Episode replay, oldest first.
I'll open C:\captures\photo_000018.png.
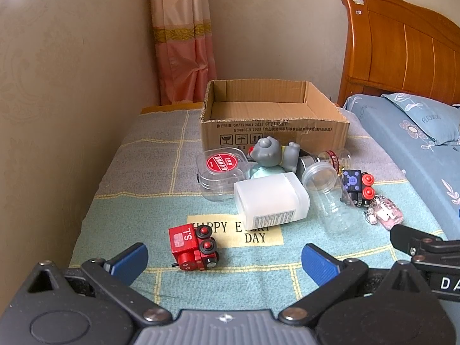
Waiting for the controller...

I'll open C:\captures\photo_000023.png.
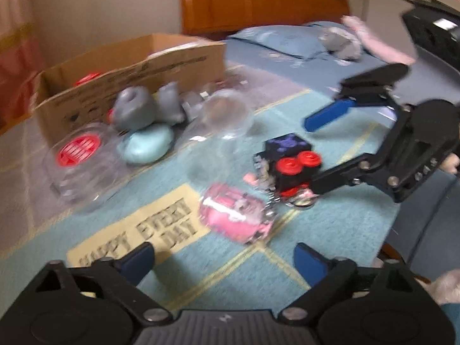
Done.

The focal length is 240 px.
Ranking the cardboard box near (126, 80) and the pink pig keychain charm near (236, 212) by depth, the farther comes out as the cardboard box.
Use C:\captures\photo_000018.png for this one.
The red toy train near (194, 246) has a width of 5.0 cm.
